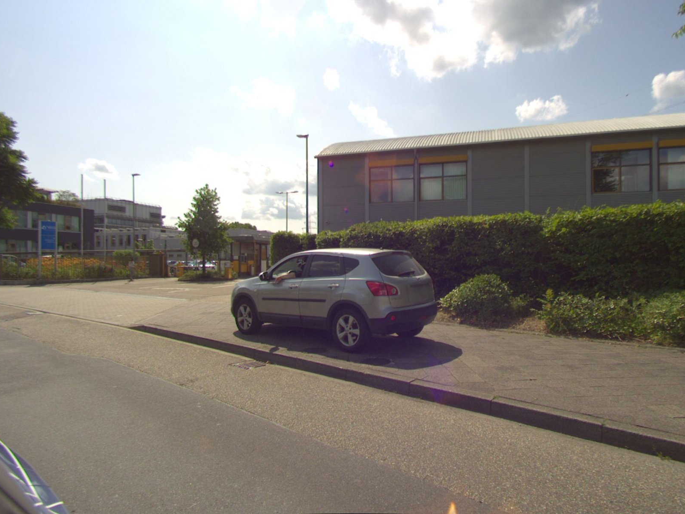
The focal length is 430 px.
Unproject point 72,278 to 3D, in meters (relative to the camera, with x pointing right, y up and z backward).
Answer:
(-19.24, -1.46, -31.26)

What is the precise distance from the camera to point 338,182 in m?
24.0

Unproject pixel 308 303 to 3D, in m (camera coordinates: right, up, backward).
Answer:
(-0.54, -0.74, -7.00)

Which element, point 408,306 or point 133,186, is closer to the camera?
point 408,306

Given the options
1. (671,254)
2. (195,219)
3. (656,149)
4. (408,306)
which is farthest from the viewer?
(195,219)

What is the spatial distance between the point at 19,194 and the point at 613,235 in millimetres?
41401

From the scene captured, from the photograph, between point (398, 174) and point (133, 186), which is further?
point (133, 186)

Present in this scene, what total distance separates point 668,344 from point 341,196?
741 inches

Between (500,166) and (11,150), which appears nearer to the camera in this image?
(500,166)

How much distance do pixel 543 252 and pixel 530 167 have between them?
12286 millimetres

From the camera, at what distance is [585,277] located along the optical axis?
350 inches

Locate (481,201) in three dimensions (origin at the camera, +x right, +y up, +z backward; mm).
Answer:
(7099, 2743, -21512)

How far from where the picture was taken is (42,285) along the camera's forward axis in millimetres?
29095

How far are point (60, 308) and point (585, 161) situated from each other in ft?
75.0

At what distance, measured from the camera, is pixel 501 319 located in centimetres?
852

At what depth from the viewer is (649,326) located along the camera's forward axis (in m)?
6.94

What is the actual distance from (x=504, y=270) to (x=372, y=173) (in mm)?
15303

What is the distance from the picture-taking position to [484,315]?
341 inches

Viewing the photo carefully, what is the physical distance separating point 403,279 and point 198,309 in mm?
8631

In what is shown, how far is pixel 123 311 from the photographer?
45.7 feet

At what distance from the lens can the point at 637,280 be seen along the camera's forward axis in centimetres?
838

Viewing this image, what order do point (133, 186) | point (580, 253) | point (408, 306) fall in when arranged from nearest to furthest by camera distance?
point (408, 306)
point (580, 253)
point (133, 186)

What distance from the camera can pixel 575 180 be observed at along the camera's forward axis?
20119 mm
